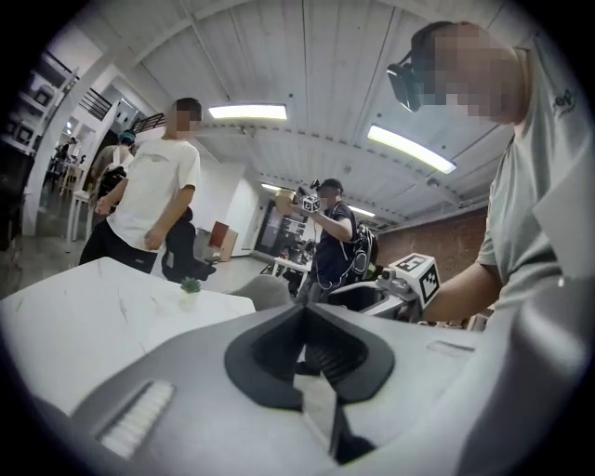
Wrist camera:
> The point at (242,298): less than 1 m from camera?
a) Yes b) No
a) Yes
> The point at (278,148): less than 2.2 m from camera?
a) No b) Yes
a) No
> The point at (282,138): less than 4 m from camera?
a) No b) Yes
b) Yes
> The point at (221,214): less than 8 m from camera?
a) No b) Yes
b) Yes
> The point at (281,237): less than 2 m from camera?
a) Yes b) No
b) No
